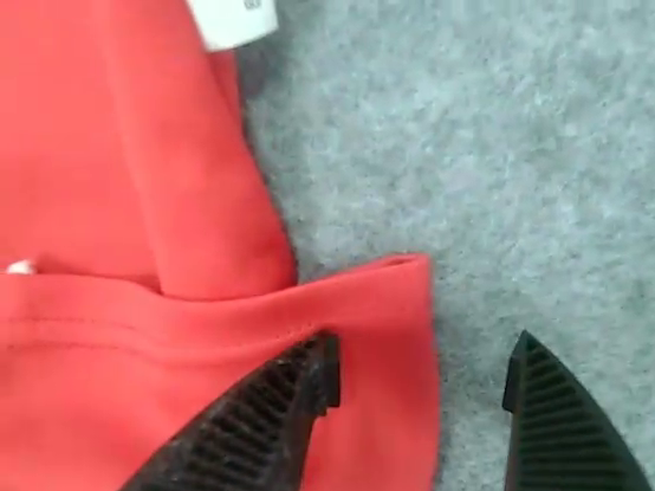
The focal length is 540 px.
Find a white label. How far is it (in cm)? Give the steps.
Position in the image: (233, 18)
Opposite edges: (196, 25), (278, 25)
Size in pixels = 278 − 196 = 82 px
Physical size ≈ 1.5 cm
Distance = focal length × physical size / size in pixels = 540 × 1.5 / 82 = 9.9 cm
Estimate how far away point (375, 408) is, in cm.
13.7
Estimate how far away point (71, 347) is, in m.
0.13
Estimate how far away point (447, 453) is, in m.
0.15
